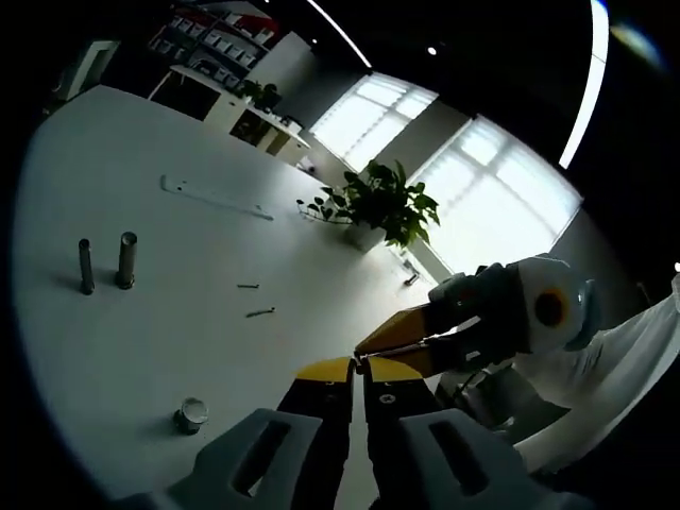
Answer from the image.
What depth does the camera see the spot at (437, 174) at?
Answer:
8.2ft.
Camera-to-spot at (534, 185) range?
Answer:
6.2ft.
What is the distance between the camera and the spot at (325, 85)?
Answer:
12.5ft.
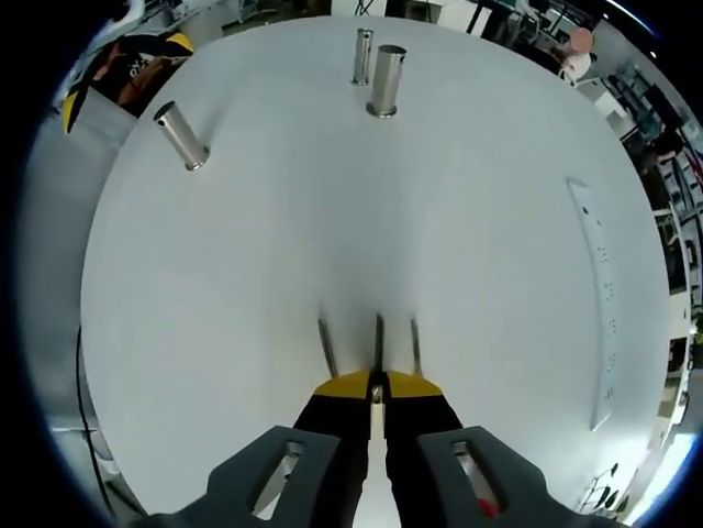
What depth does the camera see the spot at (443, 195) at?
Answer:
0.5ft.
Camera-to-spot at (300, 315) range?
Answer:
0.4ft.
What is the distance between the camera and the spot at (454, 278)?
Answer:
0.5ft.
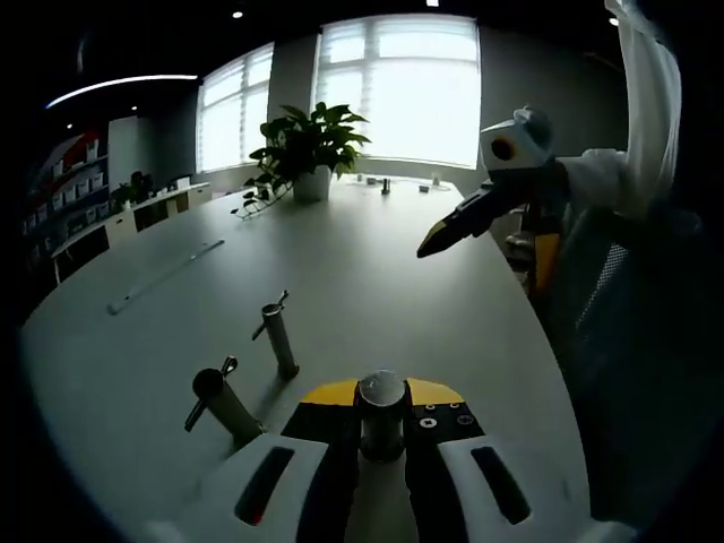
What depth does the camera see the spot at (496, 398) at?
Answer:
0.5ft.
Camera-to-spot at (205, 213) range?
Answer:
2.3ft.
What is the distance between the camera and the spot at (295, 377)?
Answer:
0.6ft.
